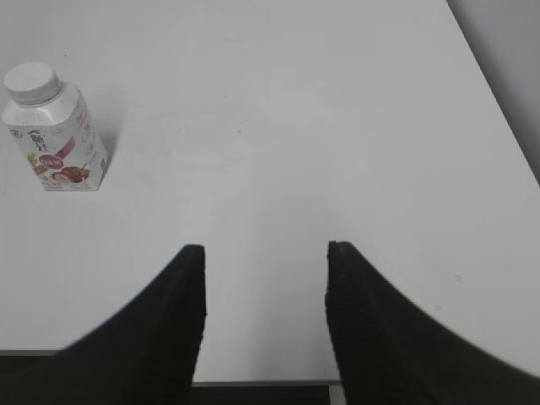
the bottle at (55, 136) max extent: 5.0 in
